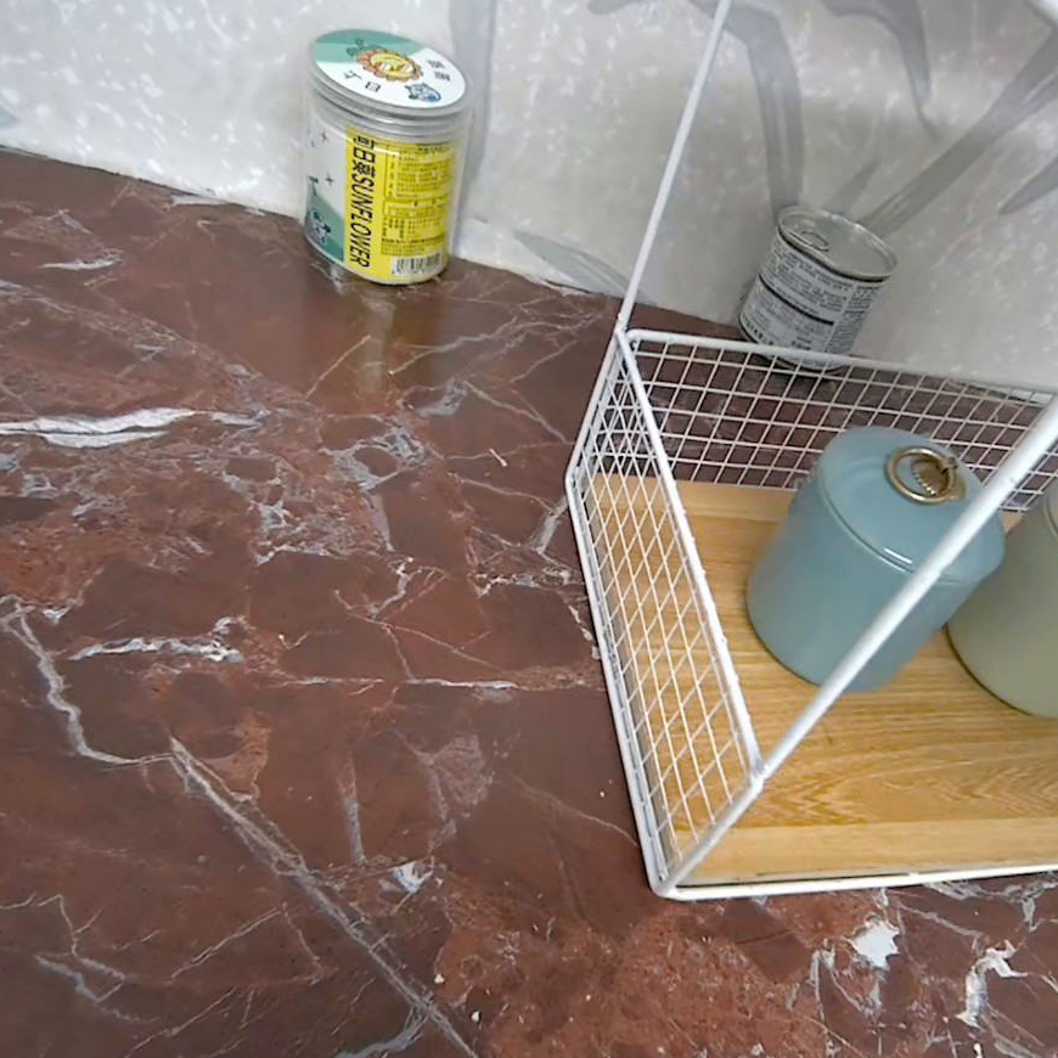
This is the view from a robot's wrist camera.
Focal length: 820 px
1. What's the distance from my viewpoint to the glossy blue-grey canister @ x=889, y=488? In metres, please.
Estimated at 0.300 metres.
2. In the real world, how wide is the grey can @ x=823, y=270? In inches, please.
My estimate is 2.6 inches.
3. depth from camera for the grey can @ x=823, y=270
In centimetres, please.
I'd say 46.5 centimetres.
